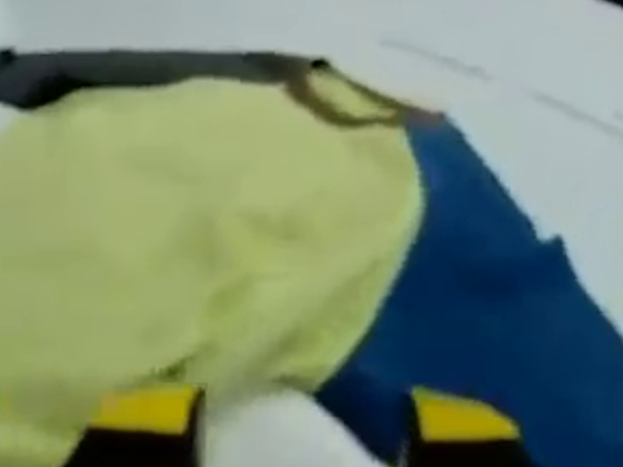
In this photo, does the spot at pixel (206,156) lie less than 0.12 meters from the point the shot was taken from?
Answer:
no
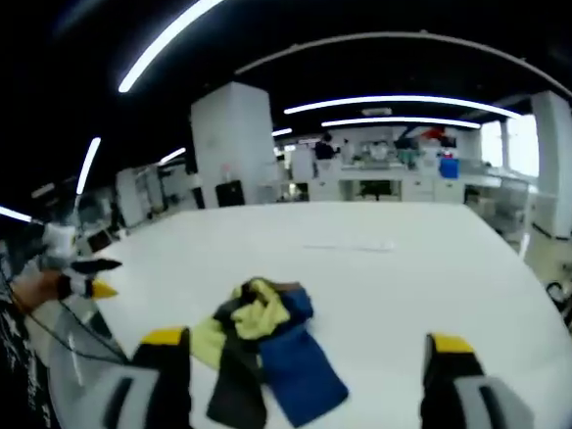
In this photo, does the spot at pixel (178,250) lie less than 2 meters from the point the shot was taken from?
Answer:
yes
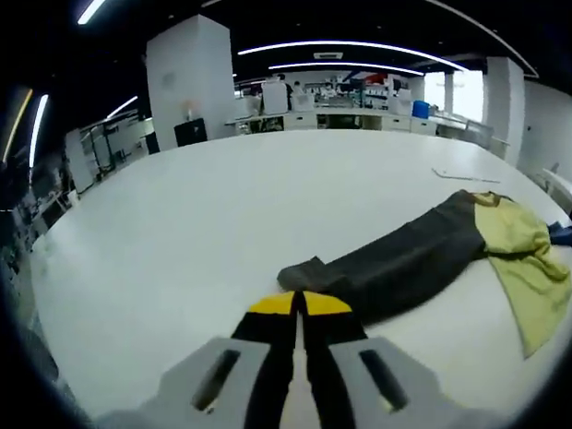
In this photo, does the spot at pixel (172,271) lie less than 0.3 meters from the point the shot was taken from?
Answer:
yes
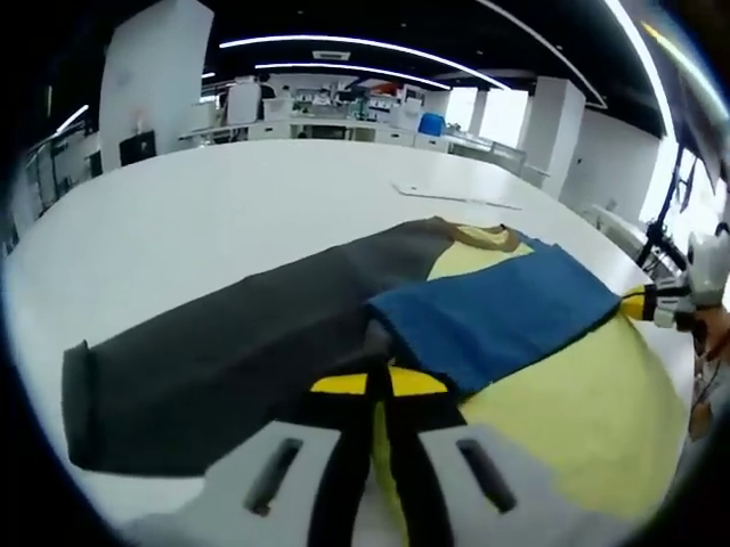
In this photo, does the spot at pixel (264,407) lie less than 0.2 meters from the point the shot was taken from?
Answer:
yes
